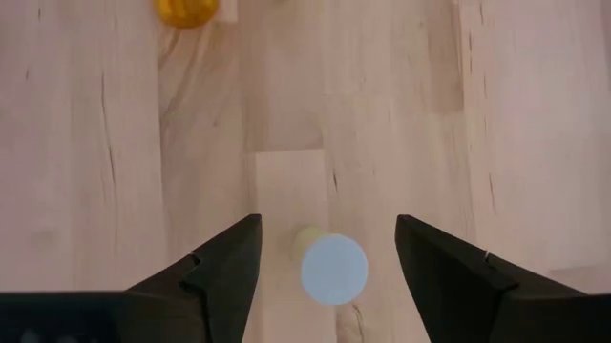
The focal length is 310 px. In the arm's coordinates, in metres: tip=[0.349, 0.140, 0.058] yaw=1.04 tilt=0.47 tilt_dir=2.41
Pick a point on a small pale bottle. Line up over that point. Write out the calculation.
Small pale bottle: at (332, 269)
Where the gripper would land: (311, 218)
Gap right in the image ≈ 0.000 m
Gap up in the image ≈ -0.016 m
Image right, in the arm's axes = (cos(yaw), sin(yaw)) = (cos(1.04), sin(1.04)) = (0.506, 0.862)
Image up, in the arm's axes = (-sin(yaw), cos(yaw)) = (-0.862, 0.506)
Move = gap right × image right + gap up × image up = 0.000 × (0.506, 0.862) + (-0.016) × (-0.862, 0.506) = (0.014, -0.008) m
Target = tip + move = (0.349, 0.140) + (0.014, -0.008) = (0.363, 0.132) m
Distance to move = √(0.014² + (-0.008)²) = 0.016 m
Already lined up (within 0.02 m)? 0.016 < 0.02, so yes
